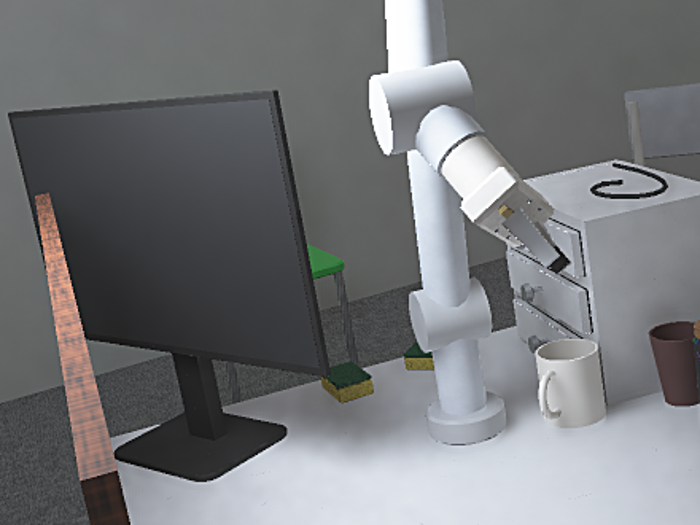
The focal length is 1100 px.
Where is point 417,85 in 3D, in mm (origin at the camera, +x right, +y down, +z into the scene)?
(66, -174, 1076)

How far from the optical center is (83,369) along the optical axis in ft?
2.535

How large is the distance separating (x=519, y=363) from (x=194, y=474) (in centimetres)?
52.6

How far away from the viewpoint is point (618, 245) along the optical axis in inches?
56.70

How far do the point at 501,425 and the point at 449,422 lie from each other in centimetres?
7.3

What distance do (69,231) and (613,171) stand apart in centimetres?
83.0

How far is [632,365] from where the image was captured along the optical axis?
1482 mm

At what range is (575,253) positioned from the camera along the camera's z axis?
1.456 metres

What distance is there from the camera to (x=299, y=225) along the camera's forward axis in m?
1.322

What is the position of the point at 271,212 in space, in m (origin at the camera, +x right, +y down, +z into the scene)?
(-0.096, -0.061, 1.344)

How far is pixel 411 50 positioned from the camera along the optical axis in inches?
43.95

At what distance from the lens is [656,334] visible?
4.819ft

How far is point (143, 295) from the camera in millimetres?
1576

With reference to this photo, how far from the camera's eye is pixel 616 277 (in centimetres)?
145.0

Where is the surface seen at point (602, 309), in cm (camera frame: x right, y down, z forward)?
(33.4, 6.2, 145.5)

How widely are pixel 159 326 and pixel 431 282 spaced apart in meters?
0.414
